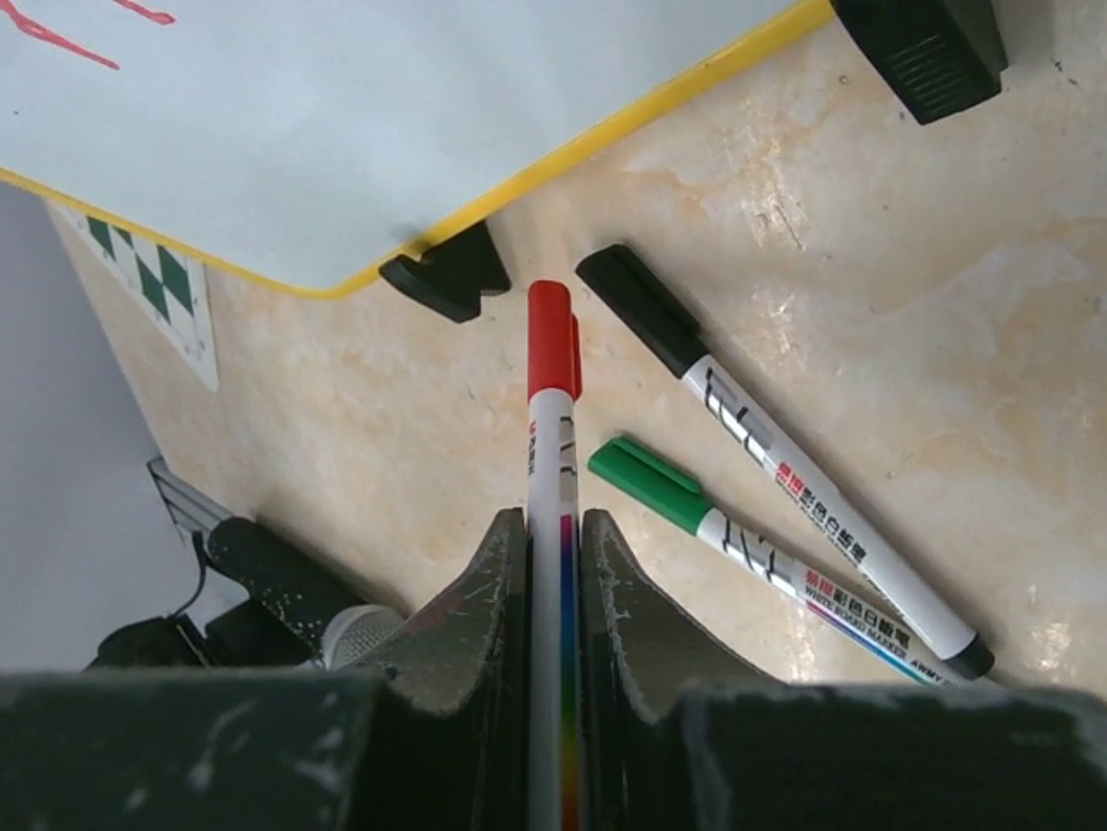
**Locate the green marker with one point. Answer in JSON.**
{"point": [749, 546]}

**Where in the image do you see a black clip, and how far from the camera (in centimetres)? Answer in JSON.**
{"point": [447, 274], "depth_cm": 22}

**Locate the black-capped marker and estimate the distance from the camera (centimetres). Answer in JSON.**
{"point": [767, 459], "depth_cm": 19}

